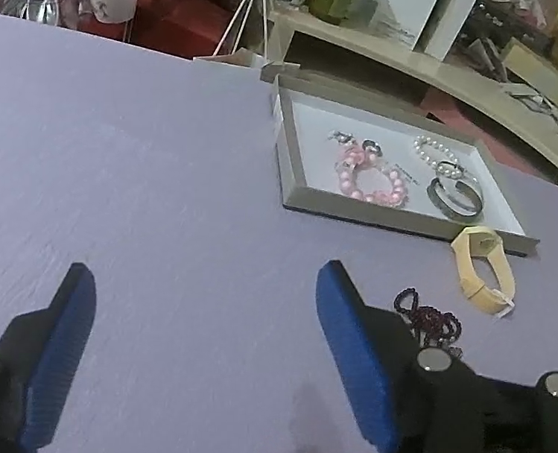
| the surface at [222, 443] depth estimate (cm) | 22.8 |
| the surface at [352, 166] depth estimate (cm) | 44.5 |
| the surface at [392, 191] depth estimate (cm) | 44.2 |
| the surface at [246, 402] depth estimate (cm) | 25.1 |
